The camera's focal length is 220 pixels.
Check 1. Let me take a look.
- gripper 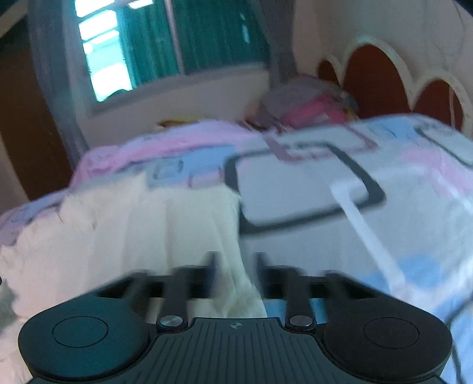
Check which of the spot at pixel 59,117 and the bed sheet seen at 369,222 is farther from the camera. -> the spot at pixel 59,117
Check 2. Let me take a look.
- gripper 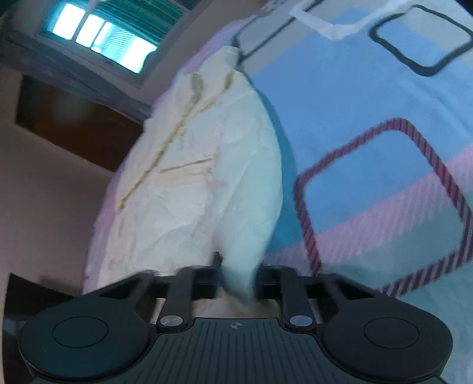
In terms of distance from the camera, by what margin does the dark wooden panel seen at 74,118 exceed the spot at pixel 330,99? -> 157.7 centimeters
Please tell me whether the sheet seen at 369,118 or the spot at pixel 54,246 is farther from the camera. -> the spot at pixel 54,246
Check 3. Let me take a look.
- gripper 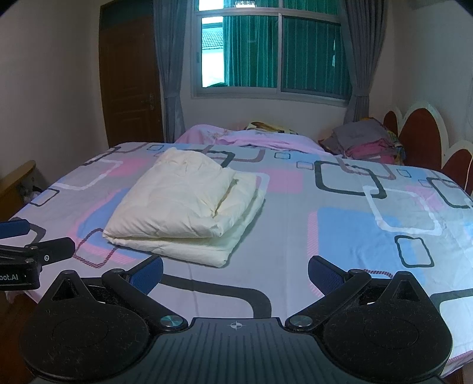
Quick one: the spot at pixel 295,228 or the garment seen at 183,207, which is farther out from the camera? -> the spot at pixel 295,228
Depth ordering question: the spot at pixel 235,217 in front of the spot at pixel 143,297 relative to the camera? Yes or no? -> no
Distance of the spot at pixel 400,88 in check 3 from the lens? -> 143.2 centimeters
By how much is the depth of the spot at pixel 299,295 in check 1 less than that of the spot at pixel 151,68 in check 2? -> 156.3 centimeters
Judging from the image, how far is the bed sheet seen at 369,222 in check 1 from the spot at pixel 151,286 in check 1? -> 26.5 centimeters
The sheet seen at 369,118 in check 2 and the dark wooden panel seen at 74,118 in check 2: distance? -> 259.2 centimeters
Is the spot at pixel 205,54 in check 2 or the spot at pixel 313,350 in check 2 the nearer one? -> the spot at pixel 313,350 in check 2
